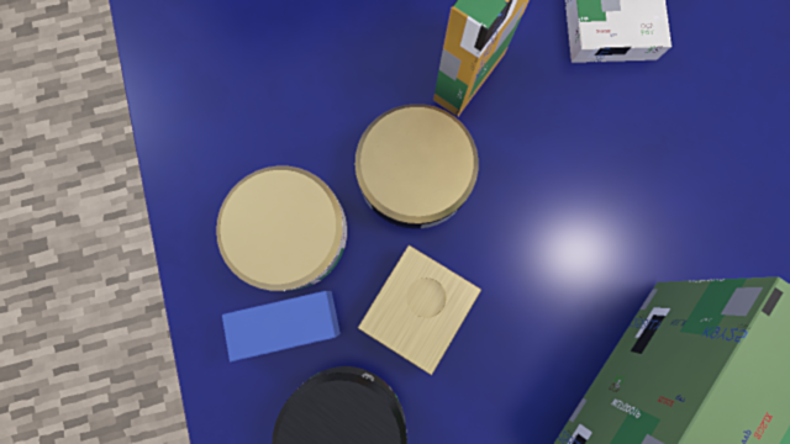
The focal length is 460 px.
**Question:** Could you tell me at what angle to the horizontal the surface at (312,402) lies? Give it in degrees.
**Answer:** 0

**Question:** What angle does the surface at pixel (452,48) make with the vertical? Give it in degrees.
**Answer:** 0

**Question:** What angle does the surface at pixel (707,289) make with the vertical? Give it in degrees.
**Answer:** 0

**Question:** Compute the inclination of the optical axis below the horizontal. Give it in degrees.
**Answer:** 81

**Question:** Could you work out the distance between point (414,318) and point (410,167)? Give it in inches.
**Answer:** 4

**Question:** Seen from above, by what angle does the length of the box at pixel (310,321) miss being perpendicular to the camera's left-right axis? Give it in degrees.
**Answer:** 77

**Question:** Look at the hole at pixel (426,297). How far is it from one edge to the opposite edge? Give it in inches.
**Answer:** 1

